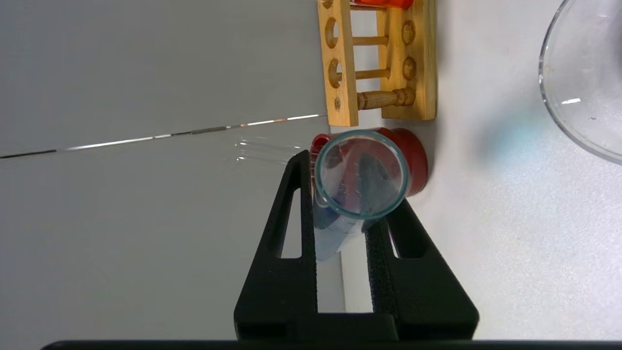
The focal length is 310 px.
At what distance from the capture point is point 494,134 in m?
0.23

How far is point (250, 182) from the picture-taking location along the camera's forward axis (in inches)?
17.82

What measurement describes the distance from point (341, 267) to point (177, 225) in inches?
11.06

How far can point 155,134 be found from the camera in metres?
0.39

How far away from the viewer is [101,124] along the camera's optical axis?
367mm

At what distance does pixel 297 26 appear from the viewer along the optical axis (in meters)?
0.43

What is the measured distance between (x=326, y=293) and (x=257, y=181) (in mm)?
242

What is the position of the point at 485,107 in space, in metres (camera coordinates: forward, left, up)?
(0.230, -0.131, 0.048)

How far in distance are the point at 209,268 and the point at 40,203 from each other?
0.22 m

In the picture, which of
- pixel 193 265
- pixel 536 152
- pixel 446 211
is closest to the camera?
pixel 536 152

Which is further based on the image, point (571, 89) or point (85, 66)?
point (85, 66)

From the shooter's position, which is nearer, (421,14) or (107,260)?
(421,14)

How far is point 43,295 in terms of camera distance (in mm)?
379

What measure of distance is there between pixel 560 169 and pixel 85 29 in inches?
17.98

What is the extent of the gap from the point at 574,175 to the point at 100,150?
448mm

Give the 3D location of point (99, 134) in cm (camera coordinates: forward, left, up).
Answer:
(36.9, 24.7, 4.5)

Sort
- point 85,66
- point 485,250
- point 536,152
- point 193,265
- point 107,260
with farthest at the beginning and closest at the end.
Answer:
1. point 193,265
2. point 107,260
3. point 85,66
4. point 485,250
5. point 536,152

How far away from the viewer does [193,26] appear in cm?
38.4

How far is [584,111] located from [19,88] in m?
0.48

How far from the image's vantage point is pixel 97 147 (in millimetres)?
370

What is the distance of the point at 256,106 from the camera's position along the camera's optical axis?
434 mm

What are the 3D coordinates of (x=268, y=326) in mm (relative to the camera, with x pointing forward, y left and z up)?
(67, 8, -33)

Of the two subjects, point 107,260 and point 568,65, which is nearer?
point 568,65
